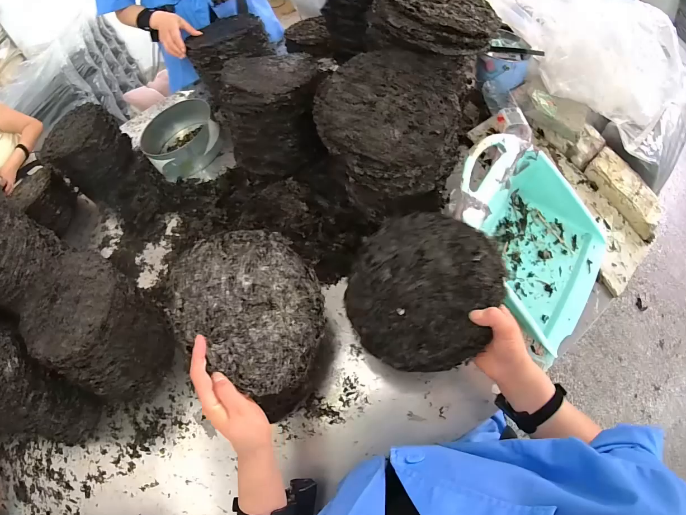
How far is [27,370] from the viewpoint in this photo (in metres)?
0.367

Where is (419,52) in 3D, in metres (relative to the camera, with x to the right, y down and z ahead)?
(0.144, -0.341, 0.502)

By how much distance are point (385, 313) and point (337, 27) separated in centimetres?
67.8

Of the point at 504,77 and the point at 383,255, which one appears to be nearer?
the point at 383,255

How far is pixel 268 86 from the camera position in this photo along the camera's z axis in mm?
533

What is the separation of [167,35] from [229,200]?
0.465m

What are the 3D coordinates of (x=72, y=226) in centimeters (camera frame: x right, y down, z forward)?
(-76.0, -8.3, 75.6)

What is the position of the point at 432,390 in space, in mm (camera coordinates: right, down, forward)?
(143, 203, 492)

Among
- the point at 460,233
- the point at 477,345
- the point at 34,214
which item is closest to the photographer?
the point at 477,345

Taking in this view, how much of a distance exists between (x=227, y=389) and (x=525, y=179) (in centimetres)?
61.0

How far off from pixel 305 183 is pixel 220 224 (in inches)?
7.42

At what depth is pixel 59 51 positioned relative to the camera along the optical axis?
3.911ft

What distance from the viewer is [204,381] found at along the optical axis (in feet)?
1.060

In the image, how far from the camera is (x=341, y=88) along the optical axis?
0.469 meters

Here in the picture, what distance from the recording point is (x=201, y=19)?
763 millimetres

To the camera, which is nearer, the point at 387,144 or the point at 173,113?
the point at 387,144

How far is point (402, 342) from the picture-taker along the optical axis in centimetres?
41.4

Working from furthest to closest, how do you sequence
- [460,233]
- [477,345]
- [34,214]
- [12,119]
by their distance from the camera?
[12,119] → [34,214] → [460,233] → [477,345]

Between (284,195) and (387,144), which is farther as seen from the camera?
(284,195)

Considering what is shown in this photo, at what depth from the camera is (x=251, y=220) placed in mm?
617

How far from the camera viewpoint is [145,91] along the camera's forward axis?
3.954 feet

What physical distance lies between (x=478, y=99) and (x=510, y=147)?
35.1 centimetres

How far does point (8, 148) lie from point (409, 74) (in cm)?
134.0
